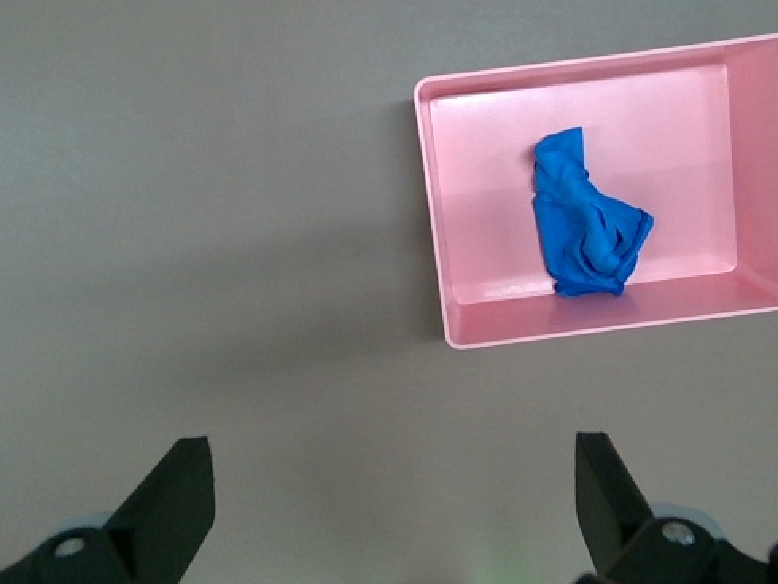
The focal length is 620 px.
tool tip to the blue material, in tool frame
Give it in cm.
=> right: 15.7 centimetres; up: 0.2 centimetres; forward: 39.6 centimetres
